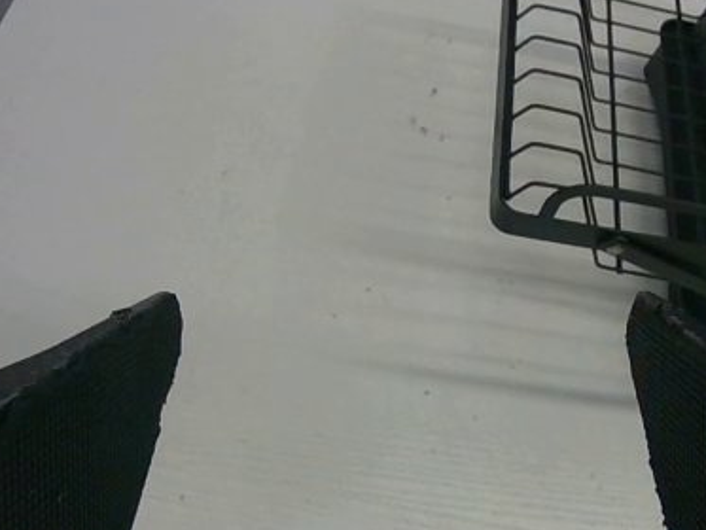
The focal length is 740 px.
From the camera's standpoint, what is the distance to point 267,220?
1.599ft

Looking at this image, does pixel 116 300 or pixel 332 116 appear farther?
pixel 332 116

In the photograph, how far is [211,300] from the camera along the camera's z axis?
461mm

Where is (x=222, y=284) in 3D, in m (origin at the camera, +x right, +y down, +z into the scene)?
(-0.079, 0.012, 0.466)

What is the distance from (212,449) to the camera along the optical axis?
42.3cm

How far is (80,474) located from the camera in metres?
0.115

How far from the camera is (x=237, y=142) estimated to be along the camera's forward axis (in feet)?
1.678

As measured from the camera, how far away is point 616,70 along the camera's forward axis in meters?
0.568

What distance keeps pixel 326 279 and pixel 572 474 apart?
7.49 inches

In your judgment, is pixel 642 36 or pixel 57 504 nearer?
pixel 57 504

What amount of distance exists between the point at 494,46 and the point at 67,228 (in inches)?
13.35

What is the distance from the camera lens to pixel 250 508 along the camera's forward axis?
411 mm

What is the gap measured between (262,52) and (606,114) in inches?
10.45

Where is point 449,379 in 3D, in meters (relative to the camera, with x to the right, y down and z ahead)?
(0.059, 0.069, 0.450)

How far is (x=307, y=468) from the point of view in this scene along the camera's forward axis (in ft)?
1.385

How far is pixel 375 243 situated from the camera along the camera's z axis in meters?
0.487

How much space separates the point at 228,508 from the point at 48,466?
0.323 metres

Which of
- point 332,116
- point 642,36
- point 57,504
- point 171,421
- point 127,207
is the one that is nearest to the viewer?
point 57,504

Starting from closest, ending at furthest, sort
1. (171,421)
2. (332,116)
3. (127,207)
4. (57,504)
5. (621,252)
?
(57,504) → (621,252) → (171,421) → (127,207) → (332,116)

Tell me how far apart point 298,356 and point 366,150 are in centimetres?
15.6

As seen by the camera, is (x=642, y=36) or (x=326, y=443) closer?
(x=326, y=443)

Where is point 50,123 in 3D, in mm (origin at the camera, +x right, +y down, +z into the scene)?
(-199, -94, 506)

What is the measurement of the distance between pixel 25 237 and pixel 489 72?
342mm
